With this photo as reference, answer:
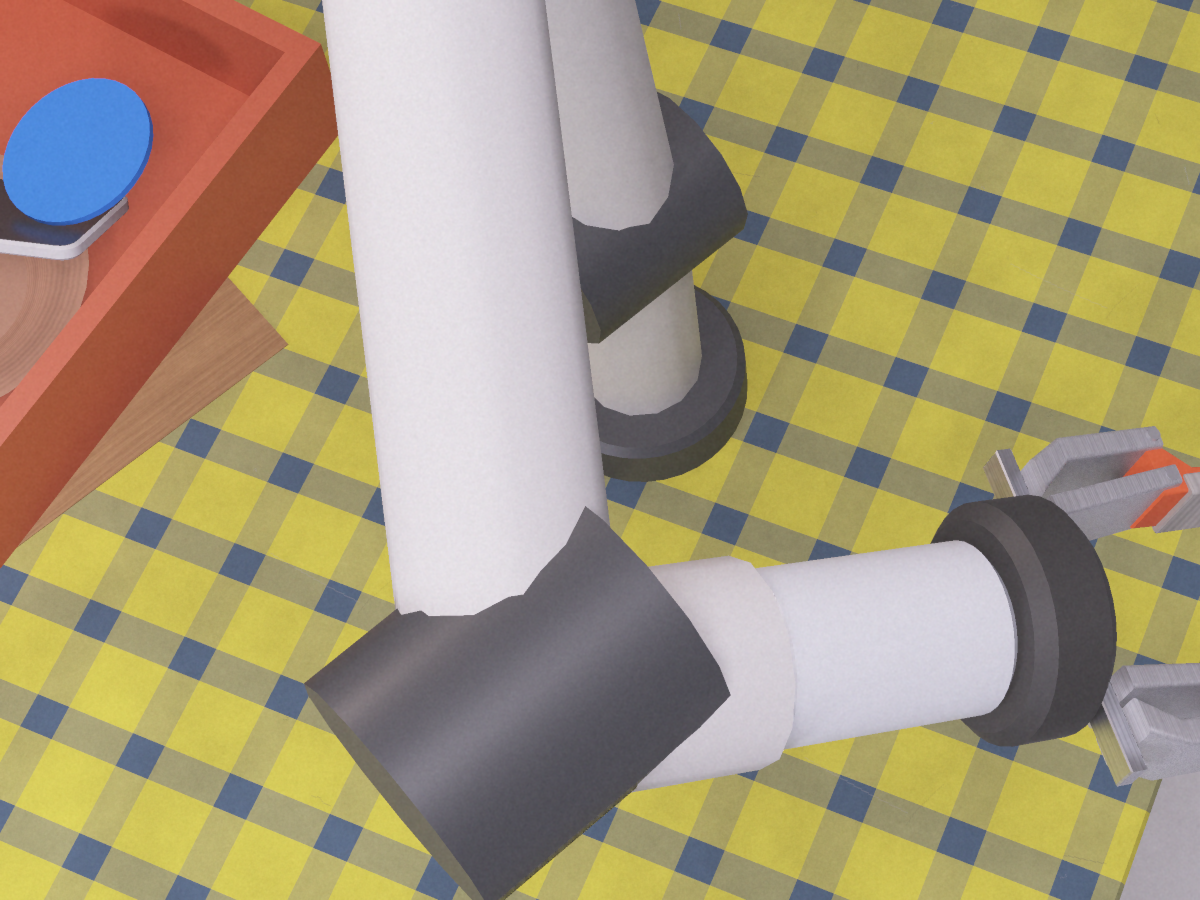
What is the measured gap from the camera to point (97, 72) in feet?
4.470

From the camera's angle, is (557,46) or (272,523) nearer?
(557,46)

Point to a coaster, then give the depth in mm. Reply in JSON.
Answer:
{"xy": [77, 151], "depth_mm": 1264}

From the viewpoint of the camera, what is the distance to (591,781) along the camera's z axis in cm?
64.0

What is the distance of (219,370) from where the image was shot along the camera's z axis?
1274 millimetres

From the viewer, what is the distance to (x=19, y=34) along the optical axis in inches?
54.30

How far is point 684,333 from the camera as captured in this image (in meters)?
1.155

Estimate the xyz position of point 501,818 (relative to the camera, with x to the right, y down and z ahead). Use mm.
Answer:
(-26, 96, 629)

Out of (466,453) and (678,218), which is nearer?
(466,453)

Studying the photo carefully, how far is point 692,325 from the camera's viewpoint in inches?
45.76

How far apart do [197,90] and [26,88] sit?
9.9cm

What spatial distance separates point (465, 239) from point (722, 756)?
0.159 metres

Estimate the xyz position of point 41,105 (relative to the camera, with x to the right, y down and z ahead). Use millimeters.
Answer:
(-296, -183, 1285)

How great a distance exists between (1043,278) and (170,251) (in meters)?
0.449

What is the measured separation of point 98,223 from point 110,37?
165 mm

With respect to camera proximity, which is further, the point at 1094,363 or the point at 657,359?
the point at 1094,363

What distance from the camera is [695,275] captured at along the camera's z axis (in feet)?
4.178

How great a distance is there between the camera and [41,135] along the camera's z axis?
1.276 m
